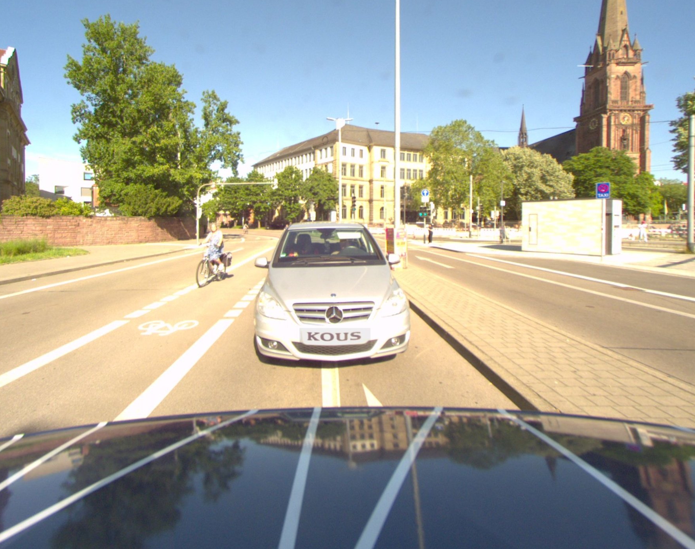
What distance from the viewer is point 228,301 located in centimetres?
801

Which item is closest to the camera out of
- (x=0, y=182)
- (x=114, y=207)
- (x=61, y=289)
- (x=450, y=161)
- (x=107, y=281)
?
(x=61, y=289)

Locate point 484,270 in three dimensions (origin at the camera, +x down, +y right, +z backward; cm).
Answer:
(-20, 482, -1332)

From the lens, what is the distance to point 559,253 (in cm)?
1961

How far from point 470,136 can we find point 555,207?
5212 cm

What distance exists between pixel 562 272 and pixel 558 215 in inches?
301

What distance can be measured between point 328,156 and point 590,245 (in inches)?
2533

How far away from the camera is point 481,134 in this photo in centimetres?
6355

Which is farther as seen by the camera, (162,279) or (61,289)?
(162,279)

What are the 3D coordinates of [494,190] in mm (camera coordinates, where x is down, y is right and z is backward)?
(-15304, 25970, -65208)

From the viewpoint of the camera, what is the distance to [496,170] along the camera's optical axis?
70.0 m

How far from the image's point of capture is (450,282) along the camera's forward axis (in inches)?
404

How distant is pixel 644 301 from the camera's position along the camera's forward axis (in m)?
8.76

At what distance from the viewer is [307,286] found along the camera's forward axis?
415 centimetres

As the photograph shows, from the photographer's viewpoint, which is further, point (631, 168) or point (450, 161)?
point (631, 168)

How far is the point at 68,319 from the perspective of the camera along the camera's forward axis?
6.55m

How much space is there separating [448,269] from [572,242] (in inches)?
387

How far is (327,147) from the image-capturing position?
7584 cm

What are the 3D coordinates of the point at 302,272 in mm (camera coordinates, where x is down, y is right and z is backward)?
(-40, -579, -4465)

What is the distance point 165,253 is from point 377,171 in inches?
2521

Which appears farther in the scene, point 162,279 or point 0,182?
point 0,182

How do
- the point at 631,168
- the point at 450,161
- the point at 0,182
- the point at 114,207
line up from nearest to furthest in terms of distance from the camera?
1. the point at 0,182
2. the point at 114,207
3. the point at 450,161
4. the point at 631,168

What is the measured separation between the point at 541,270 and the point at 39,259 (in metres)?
20.8
